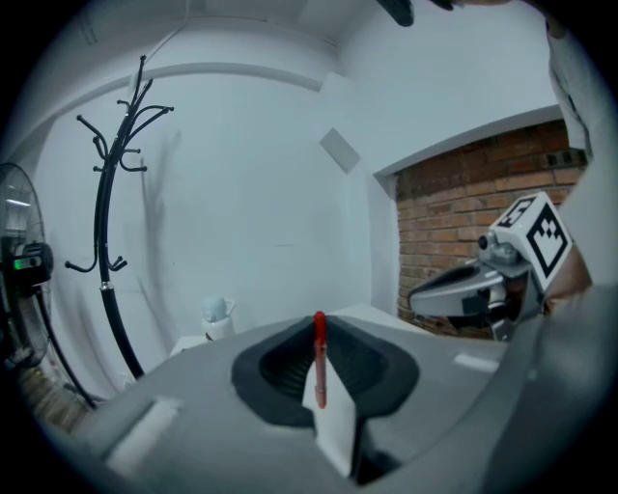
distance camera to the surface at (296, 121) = 0.687 m
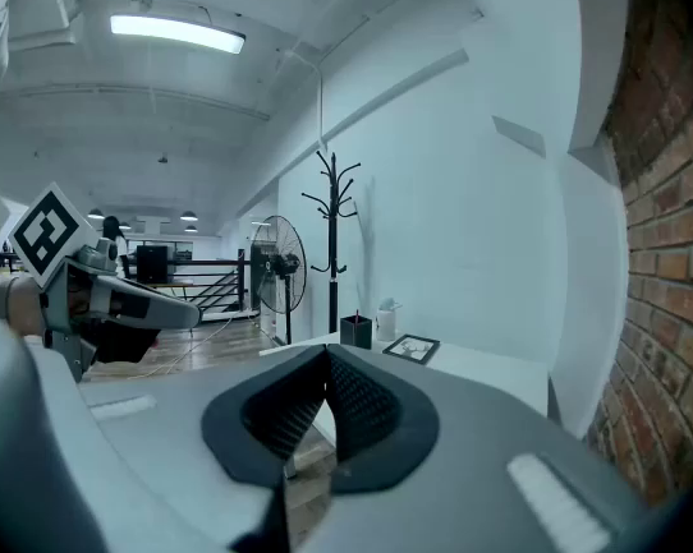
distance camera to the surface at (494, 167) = 0.635 m
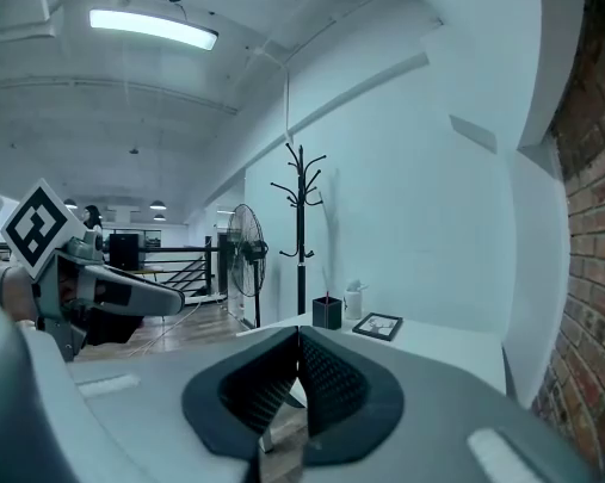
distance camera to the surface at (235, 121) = 2.770 m
